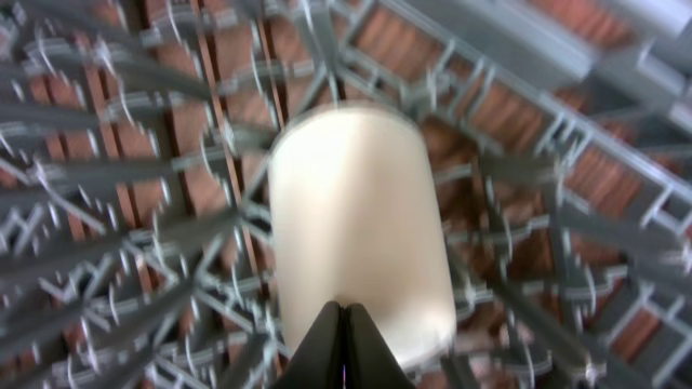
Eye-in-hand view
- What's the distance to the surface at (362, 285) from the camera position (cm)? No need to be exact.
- 10 centimetres.
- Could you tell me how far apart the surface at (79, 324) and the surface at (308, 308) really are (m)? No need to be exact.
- 0.22 metres.
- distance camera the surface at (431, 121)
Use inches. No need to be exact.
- 8 inches.
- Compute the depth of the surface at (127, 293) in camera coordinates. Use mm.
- 208 millimetres.
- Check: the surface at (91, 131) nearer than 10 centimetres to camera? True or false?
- False.
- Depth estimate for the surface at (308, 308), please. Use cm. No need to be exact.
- 11 centimetres.
